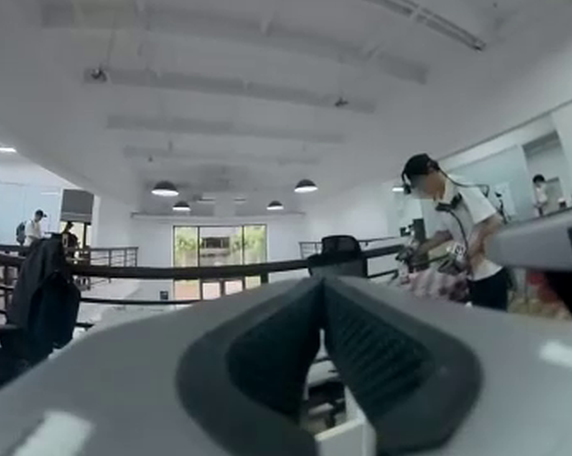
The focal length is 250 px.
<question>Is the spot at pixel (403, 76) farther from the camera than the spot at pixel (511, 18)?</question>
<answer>yep</answer>
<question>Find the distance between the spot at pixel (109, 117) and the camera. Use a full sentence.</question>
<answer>From where the picture was taken, the spot at pixel (109, 117) is about 3.75 meters away.</answer>
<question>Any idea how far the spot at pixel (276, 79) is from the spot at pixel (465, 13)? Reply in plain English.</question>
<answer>Straight-line distance, the spot at pixel (276, 79) to the spot at pixel (465, 13): 2.77 meters.</answer>
